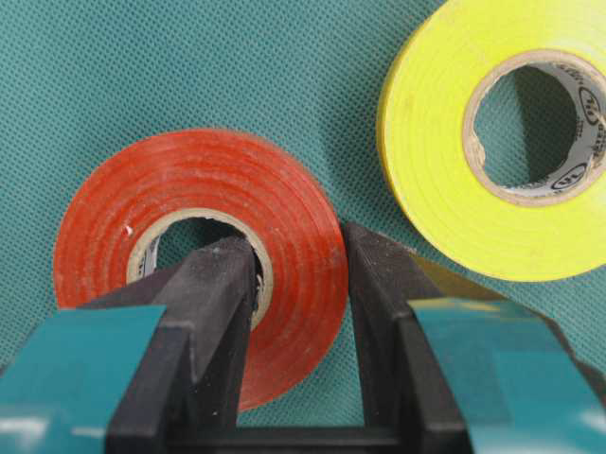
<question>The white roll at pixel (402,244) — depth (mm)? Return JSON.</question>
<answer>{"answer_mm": null}</answer>
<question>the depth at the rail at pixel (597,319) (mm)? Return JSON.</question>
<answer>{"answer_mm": null}</answer>
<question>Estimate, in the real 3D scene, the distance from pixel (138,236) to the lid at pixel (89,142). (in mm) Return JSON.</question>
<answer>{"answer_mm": null}</answer>
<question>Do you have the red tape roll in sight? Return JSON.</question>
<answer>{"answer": true}</answer>
